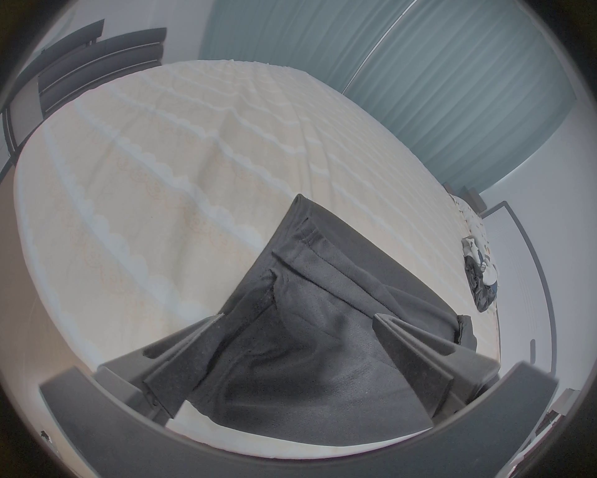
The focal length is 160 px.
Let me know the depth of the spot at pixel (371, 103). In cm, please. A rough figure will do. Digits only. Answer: 106
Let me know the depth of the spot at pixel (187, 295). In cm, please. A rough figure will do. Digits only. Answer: 9
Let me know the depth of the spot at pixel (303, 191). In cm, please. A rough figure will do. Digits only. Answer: 19
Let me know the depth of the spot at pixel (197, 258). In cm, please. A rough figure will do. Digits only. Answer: 11
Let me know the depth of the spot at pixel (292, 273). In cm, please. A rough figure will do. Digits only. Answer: 14
